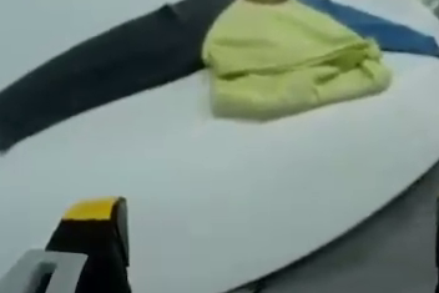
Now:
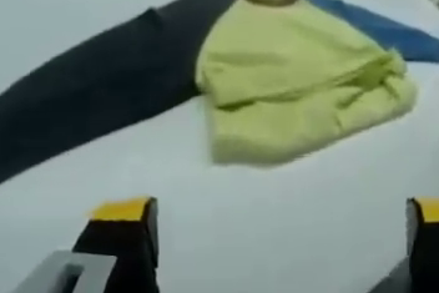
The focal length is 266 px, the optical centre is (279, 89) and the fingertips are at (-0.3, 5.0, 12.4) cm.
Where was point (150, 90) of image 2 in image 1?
[164, 64]
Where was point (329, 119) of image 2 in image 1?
[308, 90]
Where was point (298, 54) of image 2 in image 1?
[286, 40]
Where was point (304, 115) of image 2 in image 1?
[287, 86]
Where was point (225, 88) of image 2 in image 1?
[224, 63]
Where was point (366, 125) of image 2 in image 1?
[341, 98]
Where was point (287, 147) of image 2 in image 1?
[273, 108]
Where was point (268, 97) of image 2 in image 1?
[258, 71]
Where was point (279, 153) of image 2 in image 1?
[267, 112]
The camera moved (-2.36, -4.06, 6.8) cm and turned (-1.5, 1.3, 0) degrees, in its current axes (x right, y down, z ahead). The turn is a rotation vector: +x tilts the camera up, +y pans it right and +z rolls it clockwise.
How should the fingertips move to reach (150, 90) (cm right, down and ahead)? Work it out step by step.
Match in image 1: (164, 64)
Lens distortion: too large to triangulate
Estimated depth ≈ 24.1 cm
Right of the camera ≈ -12.9 cm
Down from the camera ≈ 0.1 cm
From the fingertips = (right, down, depth) - fingertips = (-12.9, 0.1, 24.1) - (-0.3, 5.0, 12.4) = (-12.6, -4.9, 11.7) cm
Between the fingers? no
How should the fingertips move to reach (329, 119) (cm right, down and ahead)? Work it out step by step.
Match in image 1: (308, 90)
Lens distortion: small
Corrected for the turn = (308, 90) rotated by (1.5, -1.3, 0) degrees = (302, 83)
Disparity in y = 83 - 119 = -36 px
Pixels from centre = 83 - 89 = -6 px
Depth = (focal length * move down - pixels from centre * move ahead) / disparity = (266 * (-4.06) - (-6) * 6.8) / (-36) = (-1079.96 - (-40.8)) / (-36) = -1039.16 / (-36) = 28.9 cm
Right of the camera = (x - centre x) * depth / focal length = (329 - 279) * 28.9 / 266 = 5.4 cm
Down from the camera = (y - centre y) * depth / focal length = (119 - 89) * 28.9 / 266 = 3.3 cm
From the fingertips = (right, down, depth) - fingertips = (5.4, 3.3, 28.9) - (-0.3, 5.0, 12.4) = (5.7, -1.7, 16.5) cm
Between the fingers? no
